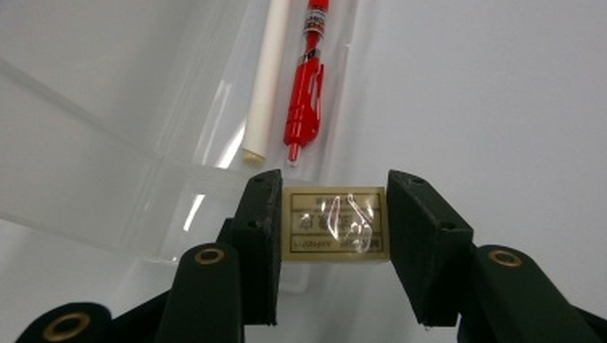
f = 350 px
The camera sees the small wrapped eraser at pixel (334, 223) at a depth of 3.9 inches.
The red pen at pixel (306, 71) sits 7.1 inches from the camera.
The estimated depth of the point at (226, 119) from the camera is 7.3 inches.
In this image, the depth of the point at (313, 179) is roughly 6.6 inches.
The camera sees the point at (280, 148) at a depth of 6.9 inches.
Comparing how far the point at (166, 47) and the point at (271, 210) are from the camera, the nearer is the point at (271, 210).
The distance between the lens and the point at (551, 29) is 7.5 inches.
